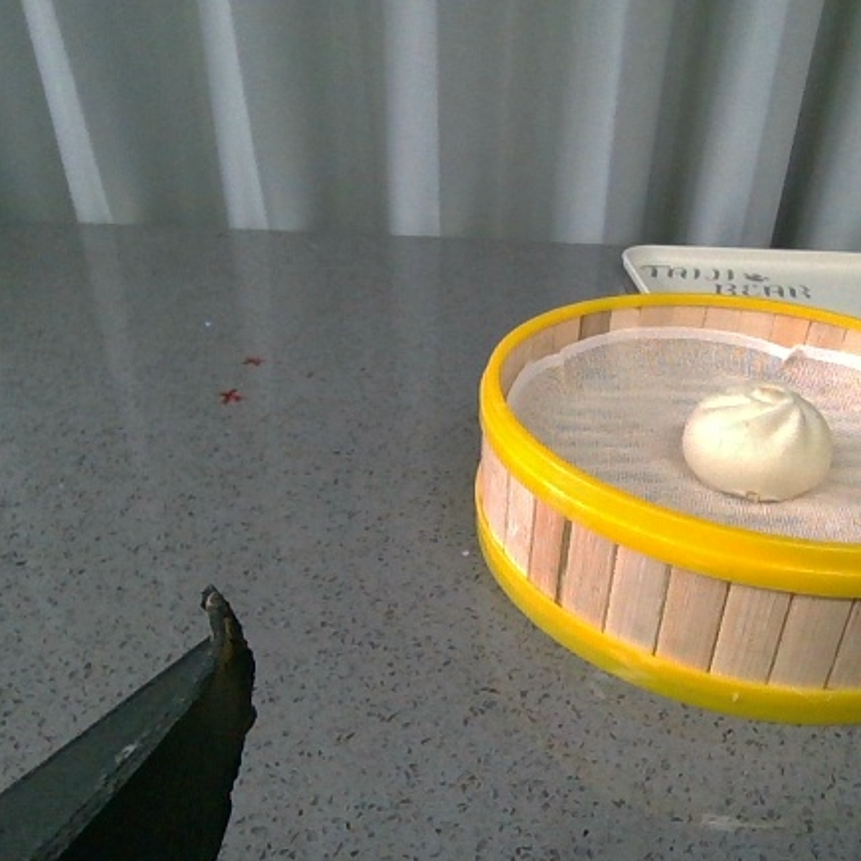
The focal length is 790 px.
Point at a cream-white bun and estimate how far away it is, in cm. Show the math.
Position in the image: (757, 444)
Endpoints: (683, 442), (832, 442)
Apparent size = 832 - 683 = 149 px
Real size ~ 5.8 cm
Distance = focal length * real size / apparent size = 790 * 5.8 / 149 = 30.8 cm
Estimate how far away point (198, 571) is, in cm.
30.5
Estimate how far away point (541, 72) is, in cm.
67.1
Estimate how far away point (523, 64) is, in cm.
66.7
